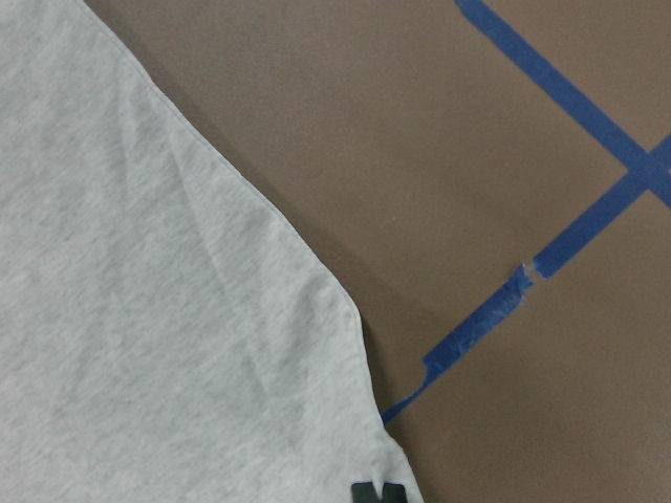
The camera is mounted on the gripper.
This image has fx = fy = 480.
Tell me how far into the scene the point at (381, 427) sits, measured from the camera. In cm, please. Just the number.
18.1
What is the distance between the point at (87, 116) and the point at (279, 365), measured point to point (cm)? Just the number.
15.1
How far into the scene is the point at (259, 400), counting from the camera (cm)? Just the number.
20.8
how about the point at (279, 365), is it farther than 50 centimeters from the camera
no
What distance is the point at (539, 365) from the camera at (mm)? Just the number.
194
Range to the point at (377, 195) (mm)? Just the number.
210
